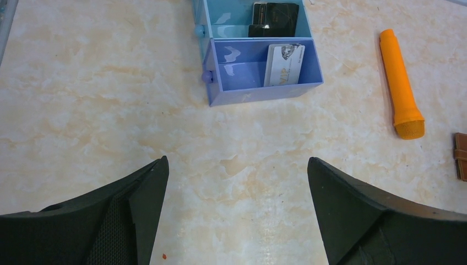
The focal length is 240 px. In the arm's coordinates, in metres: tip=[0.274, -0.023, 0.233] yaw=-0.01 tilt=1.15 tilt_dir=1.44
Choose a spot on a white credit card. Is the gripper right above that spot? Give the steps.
White credit card: at (287, 52)
Where the gripper would land: (198, 183)
Offset right in the image ≈ 0.119 m
Offset up in the image ≈ 0.197 m
Image right, in the arm's axes = (cos(yaw), sin(yaw)) = (cos(-0.01), sin(-0.01)) = (1.000, -0.010)
Image up, in the arm's axes = (-sin(yaw), cos(yaw)) = (0.010, 1.000)
Move = offset right × image right + offset up × image up = 0.119 × (1.000, -0.010) + 0.197 × (0.010, 1.000) = (0.121, 0.196) m
New position = tip + move = (0.274, -0.023) + (0.121, 0.196) = (0.395, 0.173) m
Distance to move = √(0.121² + 0.196²) = 0.230 m
Lined up (within 0.02 m)? 0.230 ≥ 0.02, so no
